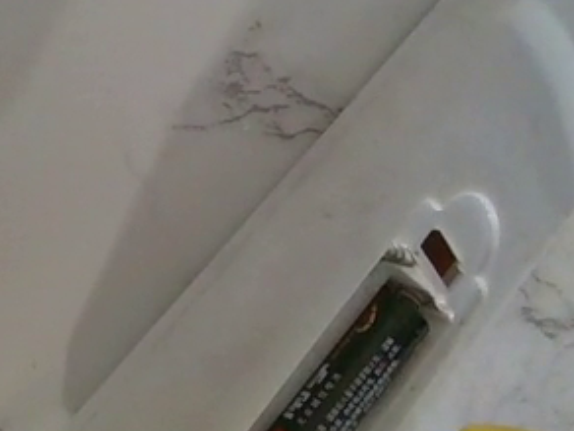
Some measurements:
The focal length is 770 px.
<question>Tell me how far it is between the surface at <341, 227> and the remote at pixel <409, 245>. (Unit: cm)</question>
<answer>That's roughly 1.4 cm.</answer>
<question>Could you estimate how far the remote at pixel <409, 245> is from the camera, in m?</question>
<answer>0.128 m.</answer>
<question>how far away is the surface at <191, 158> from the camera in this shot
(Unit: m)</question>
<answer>About 0.124 m.</answer>
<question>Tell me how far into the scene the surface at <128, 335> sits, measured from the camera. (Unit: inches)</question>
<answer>Estimated at 4.8 in.</answer>
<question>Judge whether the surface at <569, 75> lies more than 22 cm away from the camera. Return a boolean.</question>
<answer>false</answer>
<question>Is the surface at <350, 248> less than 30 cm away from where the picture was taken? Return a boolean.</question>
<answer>true</answer>
